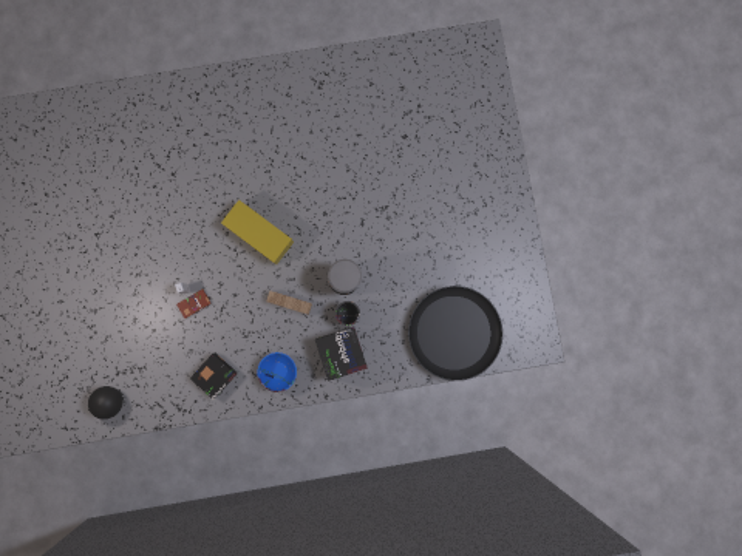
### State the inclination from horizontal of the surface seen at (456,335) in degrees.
0 degrees.

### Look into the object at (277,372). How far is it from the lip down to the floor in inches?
1.2 inches.

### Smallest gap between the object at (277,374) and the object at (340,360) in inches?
2.1 inches.

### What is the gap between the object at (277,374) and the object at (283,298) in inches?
3.6 inches.

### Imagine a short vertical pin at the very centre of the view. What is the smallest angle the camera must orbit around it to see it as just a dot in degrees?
5 degrees.

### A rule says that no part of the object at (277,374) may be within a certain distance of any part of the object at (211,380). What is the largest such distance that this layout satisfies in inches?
1.8 inches.

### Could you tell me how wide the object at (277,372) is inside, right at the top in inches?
3.0 inches.

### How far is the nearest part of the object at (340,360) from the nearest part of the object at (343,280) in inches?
2.7 inches.

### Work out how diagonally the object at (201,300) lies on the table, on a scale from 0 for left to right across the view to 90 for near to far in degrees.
31 degrees.

